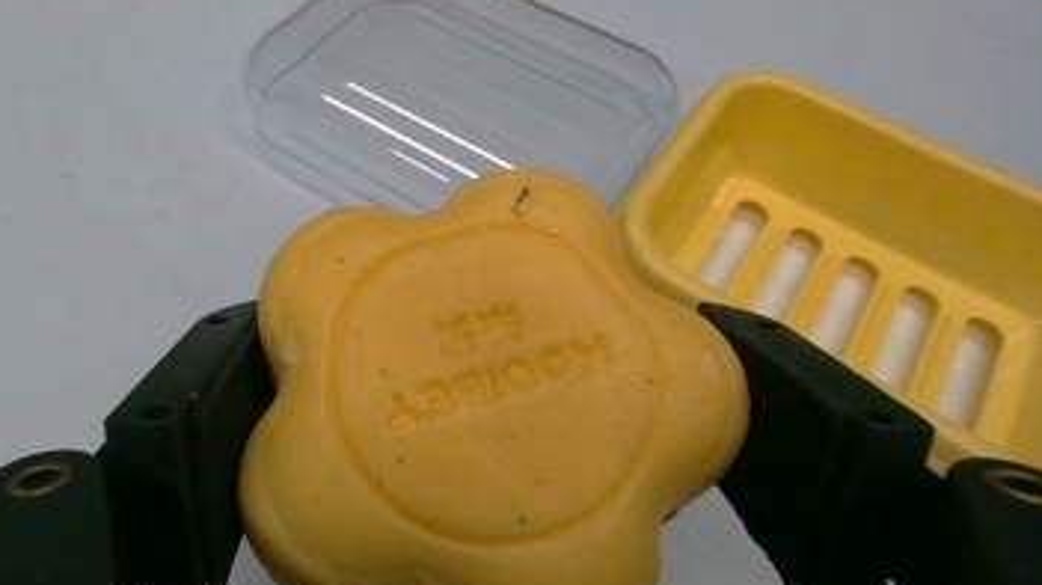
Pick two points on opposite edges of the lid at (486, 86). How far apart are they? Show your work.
Actual size ≈ 15.5 cm
Opposite edges: (250, 86), (672, 86)
Size in the image = 672 - 250 = 422 px
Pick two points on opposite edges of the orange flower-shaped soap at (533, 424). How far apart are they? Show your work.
Actual size ≈ 5.1 cm
Opposite edges: (263, 326), (701, 486)
Size in the image = √((701 - 263)² + (486 - 326)²) = 466 px
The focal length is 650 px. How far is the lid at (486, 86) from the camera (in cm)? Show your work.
Depth = focal length × actual size / size in the image = 650 × 15.5 / 422 = 23.9 cm
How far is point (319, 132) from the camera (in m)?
0.22
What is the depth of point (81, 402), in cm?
17.2
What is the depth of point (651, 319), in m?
0.07
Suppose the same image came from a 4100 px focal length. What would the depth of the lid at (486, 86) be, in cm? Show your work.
Depth = focal length × actual size / size in the image = 4100 × 15.5 / 422 = 150.6 cm
